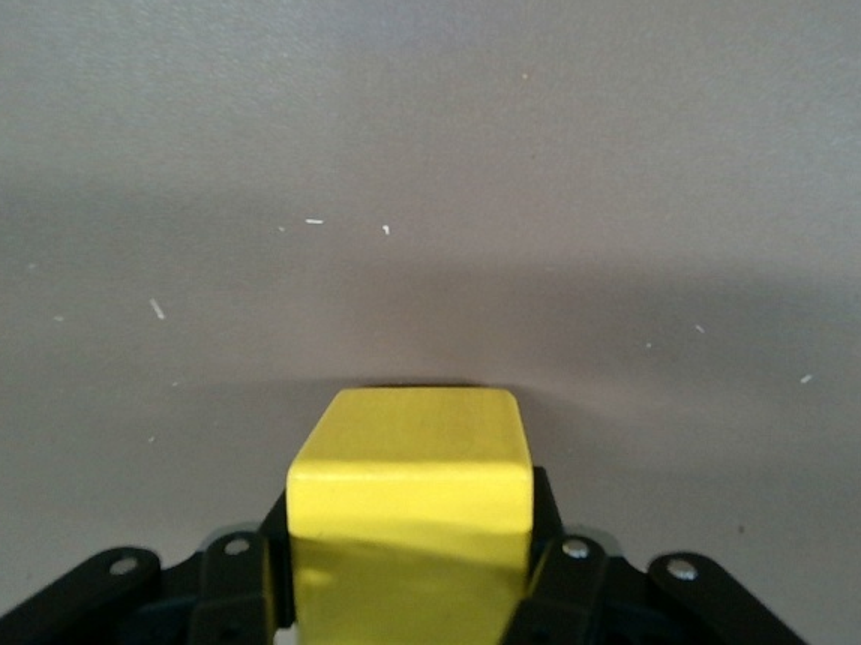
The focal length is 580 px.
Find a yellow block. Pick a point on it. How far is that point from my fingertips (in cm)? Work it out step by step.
Where the fingertips would meet: pixel (426, 498), depth ≈ 16.4 cm
Yellow block: pixel (411, 479), depth ≈ 12.0 cm
Forward = object depth - fingertip depth = 12.0 - 16.4 = -4.4 cm
Right of the fingertips ≈ 0.0 cm
Down from the fingertips ≈ -2.0 cm
Total distance = √(forward² + right² + down²) = √((-4.4)² + 0.0² + (-2.0)²) = 4.8 cm
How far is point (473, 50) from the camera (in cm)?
15.4
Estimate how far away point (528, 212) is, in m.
0.163
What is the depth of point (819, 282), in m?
0.165
